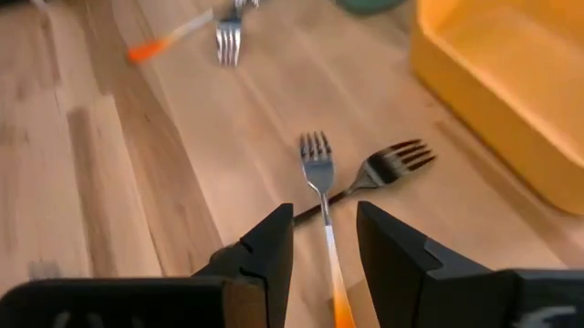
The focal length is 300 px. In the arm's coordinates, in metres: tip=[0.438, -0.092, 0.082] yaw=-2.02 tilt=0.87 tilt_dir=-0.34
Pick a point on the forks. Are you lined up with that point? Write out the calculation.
Forks: pixel (318, 162)
Where the gripper would land if lowered vertically: (331, 262)
Error right in the image ≈ -0.005 m
Error up in the image ≈ 0.066 m
Image right, in the arm's axes = (cos(yaw), sin(yaw)) = (cos(-2.02), sin(-2.02)) = (-0.434, -0.901)
Image up, in the arm's axes = (-sin(yaw), cos(yaw)) = (0.901, -0.434)
Move = error right · image right + error up · image up = -0.005 · (-0.434, -0.901) + 0.066 · (0.901, -0.434) = (0.062, -0.024) m
Target = tip + move = (0.438, -0.092) + (0.062, -0.024) = (0.500, -0.116) m
Length of the move = √(0.062² + (-0.024)²) = 0.066 m
Lined up (within 0.02 m)? 0.066 ≥ 0.02, so no
